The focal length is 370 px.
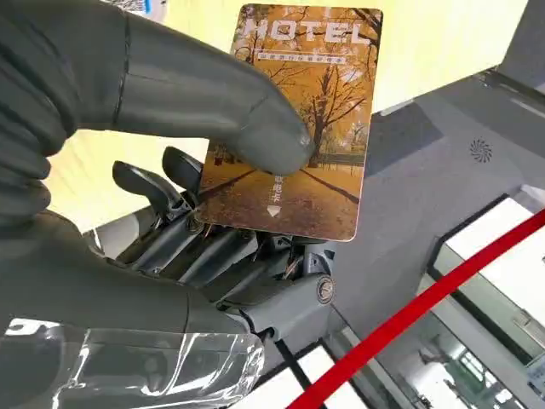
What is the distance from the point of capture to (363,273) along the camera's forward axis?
9.128 feet

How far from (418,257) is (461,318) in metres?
0.894

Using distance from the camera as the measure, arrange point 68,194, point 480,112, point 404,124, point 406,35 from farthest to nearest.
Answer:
point 404,124
point 480,112
point 406,35
point 68,194

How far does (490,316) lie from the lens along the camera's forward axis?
3129 millimetres

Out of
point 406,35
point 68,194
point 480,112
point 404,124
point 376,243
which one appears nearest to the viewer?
point 68,194

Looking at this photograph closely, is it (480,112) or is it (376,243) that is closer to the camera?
(480,112)

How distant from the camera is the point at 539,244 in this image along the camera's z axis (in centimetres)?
305.8

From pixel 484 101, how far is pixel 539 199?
271.3 cm

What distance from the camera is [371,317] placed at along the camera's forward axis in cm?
352.6

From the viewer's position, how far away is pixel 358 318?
336.8 centimetres

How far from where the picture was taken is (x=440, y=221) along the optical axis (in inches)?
119.02

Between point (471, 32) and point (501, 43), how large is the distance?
8.8cm

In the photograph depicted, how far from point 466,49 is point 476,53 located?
3.0 cm

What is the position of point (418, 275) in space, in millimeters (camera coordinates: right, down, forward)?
(1461, 712, 3560)

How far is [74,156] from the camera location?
284 millimetres

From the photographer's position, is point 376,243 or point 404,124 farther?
point 376,243

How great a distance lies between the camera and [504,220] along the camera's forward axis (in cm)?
333.3

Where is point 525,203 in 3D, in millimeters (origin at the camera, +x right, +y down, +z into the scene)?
(2520, -13, 3444)

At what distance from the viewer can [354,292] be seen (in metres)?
2.919

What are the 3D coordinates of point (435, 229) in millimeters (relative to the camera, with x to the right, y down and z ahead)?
(1416, 219, 3082)

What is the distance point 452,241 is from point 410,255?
44.7 centimetres

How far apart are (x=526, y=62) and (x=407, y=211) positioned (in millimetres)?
1198

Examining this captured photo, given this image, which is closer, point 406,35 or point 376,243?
point 406,35
